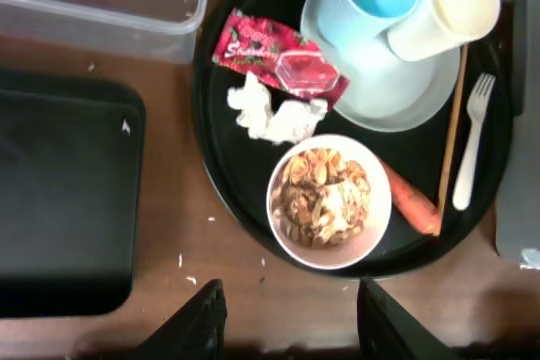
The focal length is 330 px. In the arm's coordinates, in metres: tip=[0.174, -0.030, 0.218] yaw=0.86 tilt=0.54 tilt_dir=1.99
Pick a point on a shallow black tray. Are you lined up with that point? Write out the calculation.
Shallow black tray: pixel (58, 156)
Going straight down, the gripper lands at: (233, 221)
Gap right in the image ≈ -0.152 m
Gap up in the image ≈ 0.058 m
Image right, in the arm's axes = (cos(yaw), sin(yaw)) = (cos(0.86), sin(0.86)) = (0.652, 0.758)
Image up, in the arm's axes = (-sin(yaw), cos(yaw)) = (-0.758, 0.652)
Move = gap right * image right + gap up * image up = -0.152 * (0.652, 0.758) + 0.058 * (-0.758, 0.652) = (-0.143, -0.077) m
New position = tip + move = (0.174, -0.030) + (-0.143, -0.077) = (0.031, -0.107) m
Length of the move = sqrt((-0.143)^2 + (-0.077)^2) = 0.162 m
Lined up (within 0.02 m)? 0.162 >= 0.02, so no
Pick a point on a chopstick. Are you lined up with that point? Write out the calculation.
Chopstick: pixel (443, 194)
Going straight down, the gripper lands at: (233, 221)
Gap right in the image ≈ 0.236 m
Gap up in the image ≈ 0.029 m
Image right, in the arm's axes = (cos(yaw), sin(yaw)) = (cos(0.86), sin(0.86)) = (0.652, 0.758)
Image up, in the arm's axes = (-sin(yaw), cos(yaw)) = (-0.758, 0.652)
Move = gap right * image right + gap up * image up = 0.236 * (0.652, 0.758) + 0.029 * (-0.758, 0.652) = (0.132, 0.198) m
New position = tip + move = (0.174, -0.030) + (0.132, 0.198) = (0.306, 0.168) m
Length of the move = sqrt(0.132^2 + 0.198^2) = 0.238 m
Lined up (within 0.02 m)? 0.238 >= 0.02, so no
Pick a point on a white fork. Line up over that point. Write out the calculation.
White fork: pixel (480, 94)
Going straight down, the gripper lands at: (233, 221)
Gap right in the image ≈ 0.287 m
Gap up in the image ≈ 0.149 m
Image right, in the arm's axes = (cos(yaw), sin(yaw)) = (cos(0.86), sin(0.86)) = (0.652, 0.758)
Image up, in the arm's axes = (-sin(yaw), cos(yaw)) = (-0.758, 0.652)
Move = gap right * image right + gap up * image up = 0.287 * (0.652, 0.758) + 0.149 * (-0.758, 0.652) = (0.074, 0.315) m
New position = tip + move = (0.174, -0.030) + (0.074, 0.315) = (0.248, 0.285) m
Length of the move = sqrt(0.074^2 + 0.315^2) = 0.324 m
Lined up before the move (within 0.02 m)? 0.324 >= 0.02, so no
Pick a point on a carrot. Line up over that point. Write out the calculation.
Carrot: pixel (418, 210)
Going straight down, the gripper lands at: (233, 221)
Gap right in the image ≈ 0.187 m
Gap up in the image ≈ 0.012 m
Image right, in the arm's axes = (cos(yaw), sin(yaw)) = (cos(0.86), sin(0.86)) = (0.652, 0.758)
Image up, in the arm's axes = (-sin(yaw), cos(yaw)) = (-0.758, 0.652)
Move = gap right * image right + gap up * image up = 0.187 * (0.652, 0.758) + 0.012 * (-0.758, 0.652) = (0.113, 0.150) m
New position = tip + move = (0.174, -0.030) + (0.113, 0.150) = (0.287, 0.120) m
Length of the move = sqrt(0.113^2 + 0.150^2) = 0.188 m
Lined up before the move (within 0.02 m)? 0.188 >= 0.02, so no
